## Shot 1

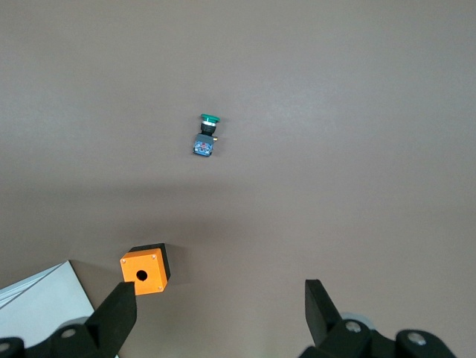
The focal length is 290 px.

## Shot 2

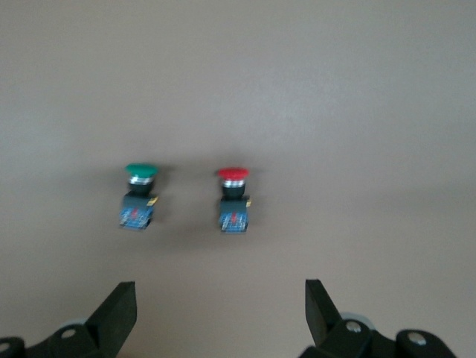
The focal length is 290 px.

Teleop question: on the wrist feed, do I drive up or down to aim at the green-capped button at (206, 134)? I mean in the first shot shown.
up
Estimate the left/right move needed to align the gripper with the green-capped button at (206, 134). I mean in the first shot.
5.1 centimeters left
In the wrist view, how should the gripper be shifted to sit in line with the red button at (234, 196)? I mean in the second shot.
0.6 centimeters right, 1.6 centimeters up
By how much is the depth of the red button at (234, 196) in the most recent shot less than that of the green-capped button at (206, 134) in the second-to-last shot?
19.7 centimeters
